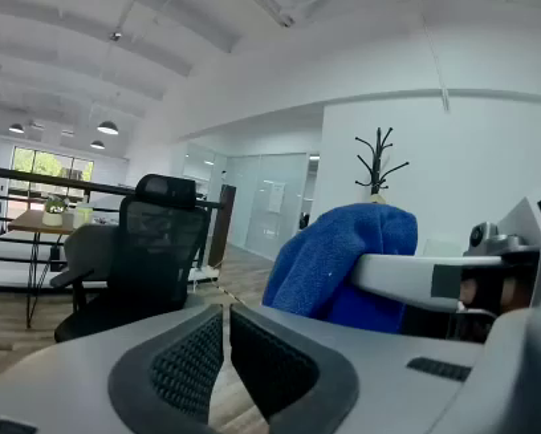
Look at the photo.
The distance from the camera to the surface at (60, 252) minus the distance to the surface at (81, 313) comes out to 76 cm.
The surface at (271, 44) is at a depth of 218 cm.
Along the camera's viewing axis, the surface at (296, 161) is 422 cm out.
In terms of distance to the camera, between the surface at (232, 29) and the surface at (195, 104) the larger belongs to the surface at (195, 104).
The range from the camera to the surface at (78, 43) is 186 cm.
